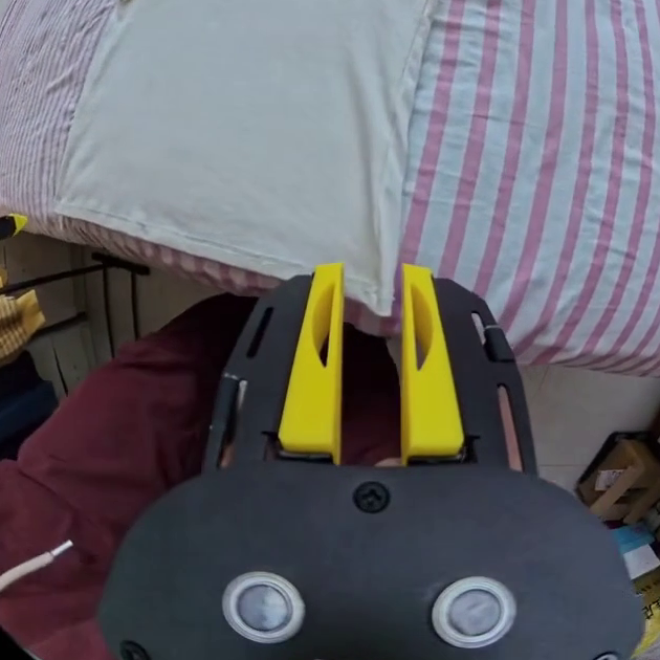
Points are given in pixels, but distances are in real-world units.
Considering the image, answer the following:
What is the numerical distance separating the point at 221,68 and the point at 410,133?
0.268 metres

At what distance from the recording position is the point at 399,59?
219 millimetres

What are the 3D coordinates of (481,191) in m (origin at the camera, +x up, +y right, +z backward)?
(0.140, 0.156, -0.252)

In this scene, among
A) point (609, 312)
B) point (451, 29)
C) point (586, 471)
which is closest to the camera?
point (451, 29)

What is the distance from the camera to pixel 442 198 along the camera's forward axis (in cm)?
26.4

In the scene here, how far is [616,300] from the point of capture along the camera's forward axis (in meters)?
0.241

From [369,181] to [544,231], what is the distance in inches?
7.88

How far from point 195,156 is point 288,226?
167mm

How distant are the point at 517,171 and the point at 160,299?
1.515 m

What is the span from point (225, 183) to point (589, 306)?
46.5 cm

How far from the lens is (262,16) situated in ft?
0.763

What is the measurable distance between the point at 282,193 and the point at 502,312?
0.937ft

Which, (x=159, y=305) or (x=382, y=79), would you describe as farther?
(x=159, y=305)

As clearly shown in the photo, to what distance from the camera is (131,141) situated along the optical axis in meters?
0.339

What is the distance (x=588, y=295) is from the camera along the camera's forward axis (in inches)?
9.95

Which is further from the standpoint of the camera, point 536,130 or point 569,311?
point 569,311

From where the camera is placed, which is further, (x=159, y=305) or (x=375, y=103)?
(x=159, y=305)

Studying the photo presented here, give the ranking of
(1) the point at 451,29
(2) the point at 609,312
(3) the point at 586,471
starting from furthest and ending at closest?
(3) the point at 586,471
(2) the point at 609,312
(1) the point at 451,29

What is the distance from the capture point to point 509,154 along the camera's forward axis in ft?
0.757

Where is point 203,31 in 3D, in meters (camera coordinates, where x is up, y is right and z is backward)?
(0.398, -0.205, -0.255)

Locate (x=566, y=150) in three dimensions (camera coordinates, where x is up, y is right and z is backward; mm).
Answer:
(184, 253, -206)

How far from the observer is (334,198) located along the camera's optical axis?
290mm

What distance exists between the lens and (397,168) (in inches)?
10.15
